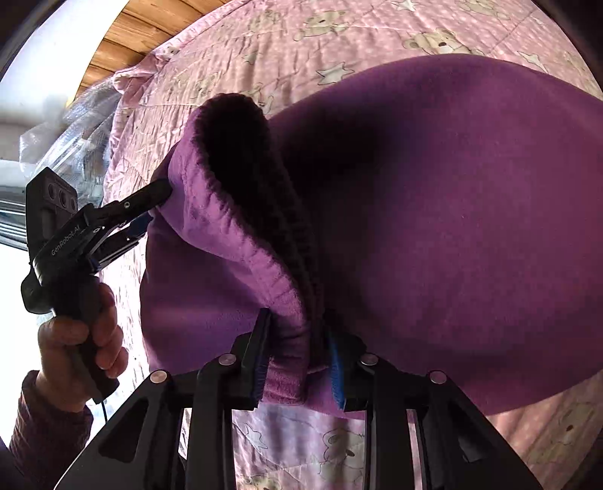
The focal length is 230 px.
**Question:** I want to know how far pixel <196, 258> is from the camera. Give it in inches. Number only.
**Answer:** 5.9

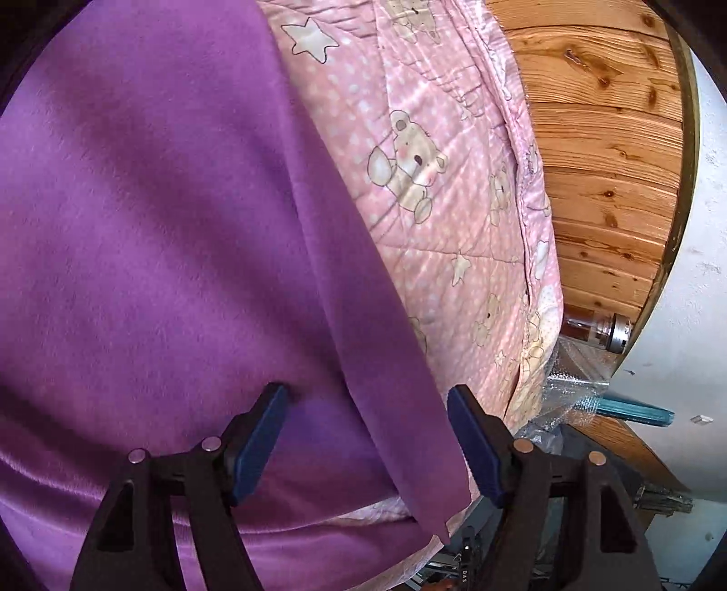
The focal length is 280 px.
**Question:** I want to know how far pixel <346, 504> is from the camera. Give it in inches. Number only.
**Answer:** 6.3

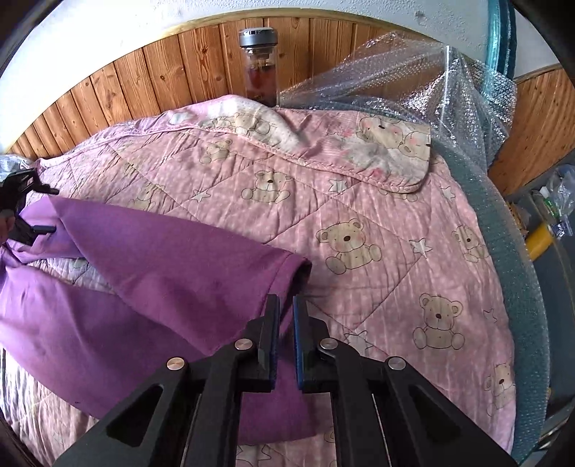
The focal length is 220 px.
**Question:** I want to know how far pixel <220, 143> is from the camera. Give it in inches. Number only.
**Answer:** 12.5

